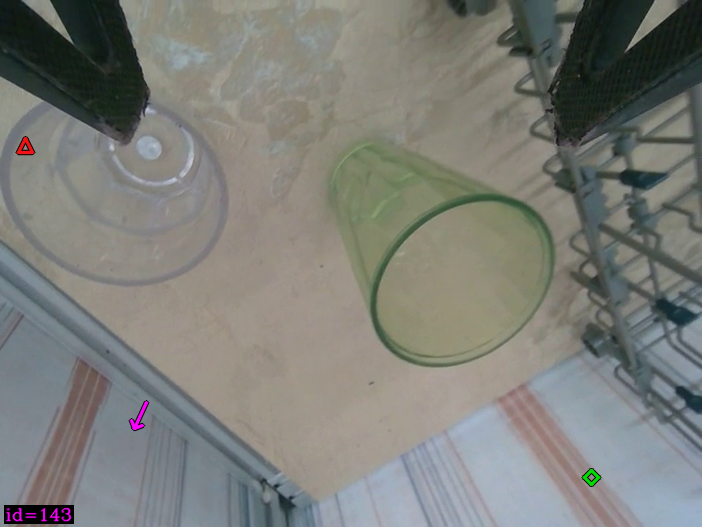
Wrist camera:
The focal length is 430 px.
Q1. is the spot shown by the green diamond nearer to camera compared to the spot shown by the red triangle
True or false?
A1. false

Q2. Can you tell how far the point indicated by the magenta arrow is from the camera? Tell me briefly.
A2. It's 36.6 centimetres away.

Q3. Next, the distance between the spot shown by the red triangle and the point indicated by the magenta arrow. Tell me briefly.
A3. It's about 27.6 centimetres.

